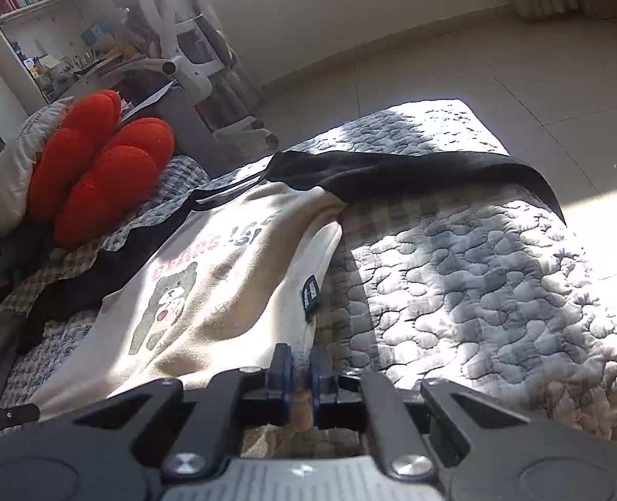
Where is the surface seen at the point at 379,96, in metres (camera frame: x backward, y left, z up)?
(-1.606, -0.317, 0.689)

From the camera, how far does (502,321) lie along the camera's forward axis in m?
0.231

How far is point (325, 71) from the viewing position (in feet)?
7.191

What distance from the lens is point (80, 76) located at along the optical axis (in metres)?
1.269

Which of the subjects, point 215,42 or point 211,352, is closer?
point 211,352

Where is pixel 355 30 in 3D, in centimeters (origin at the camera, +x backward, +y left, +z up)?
(-203.3, -29.0, 132.0)

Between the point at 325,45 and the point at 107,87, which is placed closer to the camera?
the point at 107,87

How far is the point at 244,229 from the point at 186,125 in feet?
2.238

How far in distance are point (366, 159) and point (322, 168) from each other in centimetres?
6.0

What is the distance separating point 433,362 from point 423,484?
19.6cm

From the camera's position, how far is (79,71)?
1.273 meters

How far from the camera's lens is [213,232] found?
18.77 inches

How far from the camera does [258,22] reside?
6.702ft

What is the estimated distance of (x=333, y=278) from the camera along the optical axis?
0.327 meters

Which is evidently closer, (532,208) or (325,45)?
(532,208)

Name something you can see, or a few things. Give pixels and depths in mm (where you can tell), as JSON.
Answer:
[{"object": "sweatshirt", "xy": [218, 299], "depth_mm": 344}, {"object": "dark side label", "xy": [310, 296]}]

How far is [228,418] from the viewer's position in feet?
0.227

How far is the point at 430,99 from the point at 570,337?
55.15 inches
